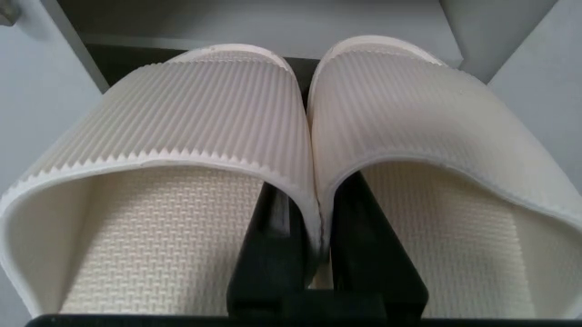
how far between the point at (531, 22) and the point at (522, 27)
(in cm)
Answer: 1.4 cm
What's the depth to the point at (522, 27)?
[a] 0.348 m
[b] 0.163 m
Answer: [a] 0.348 m
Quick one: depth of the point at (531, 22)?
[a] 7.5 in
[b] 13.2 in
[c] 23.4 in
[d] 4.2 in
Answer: [b] 13.2 in
